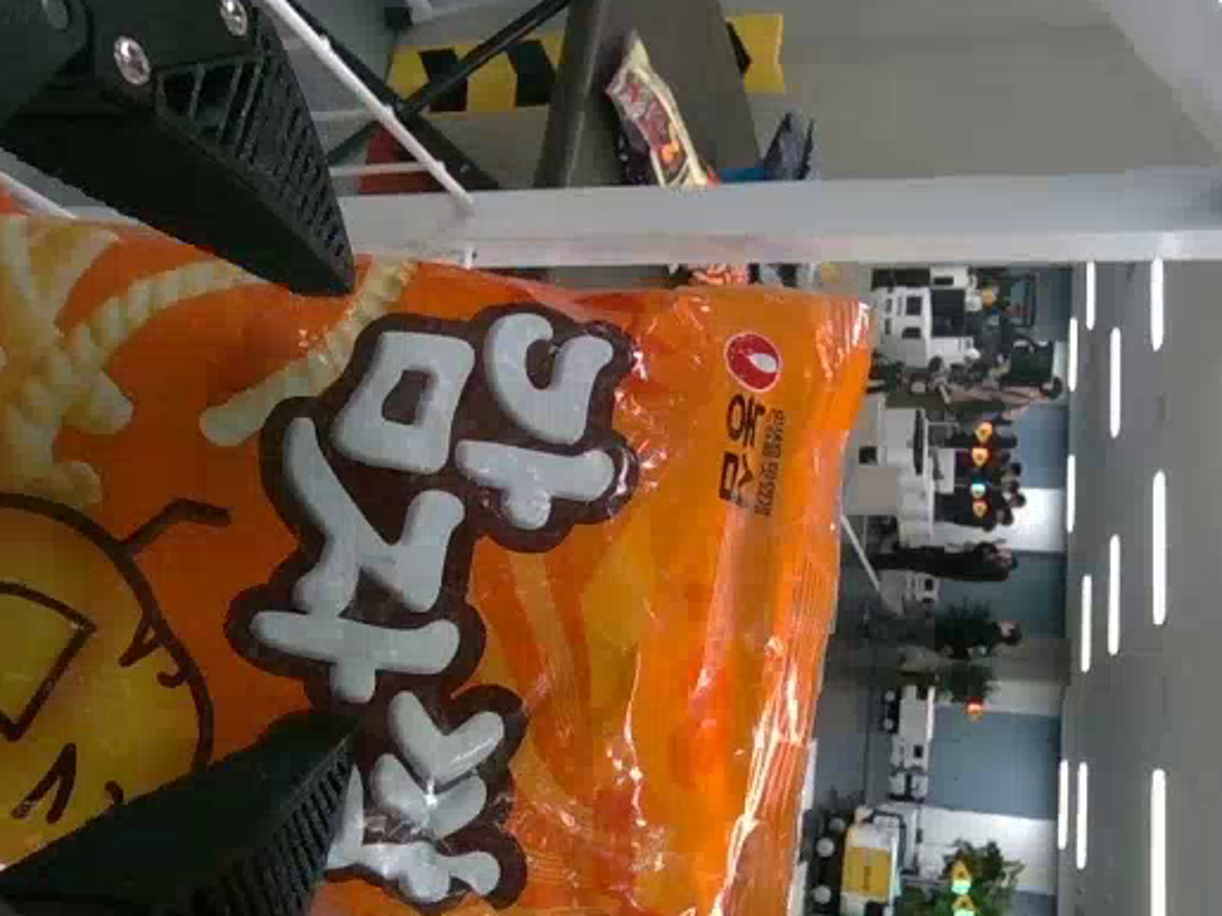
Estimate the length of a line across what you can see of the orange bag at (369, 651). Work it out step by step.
Physical span ≈ 12.3 cm
Edges: (344, 901), (410, 264)
Span in the image = √((410 - 344)² + (901 - 264)²) = 640 px
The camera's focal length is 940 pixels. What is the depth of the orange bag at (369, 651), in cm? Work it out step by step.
Depth = focal length × physical span / span in the image = 940 × 12.3 / 640 = 18.1 cm
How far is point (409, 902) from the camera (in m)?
0.17
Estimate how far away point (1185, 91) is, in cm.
16.7
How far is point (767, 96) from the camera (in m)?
1.69
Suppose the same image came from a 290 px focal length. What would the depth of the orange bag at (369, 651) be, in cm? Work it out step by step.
Depth = focal length × physical span / span in the image = 290 × 12.3 / 640 = 5.6 cm
